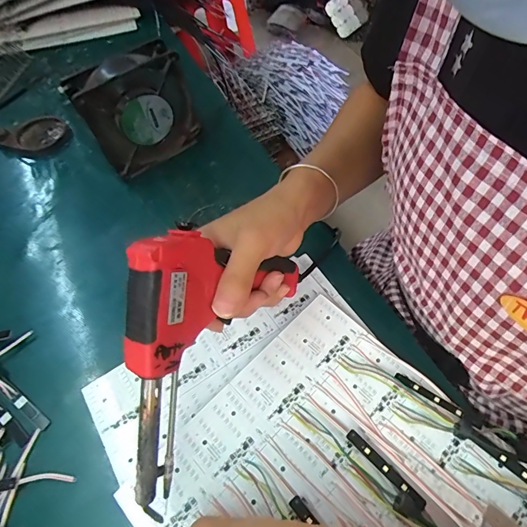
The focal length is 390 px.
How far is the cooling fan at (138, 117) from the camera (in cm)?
45.8
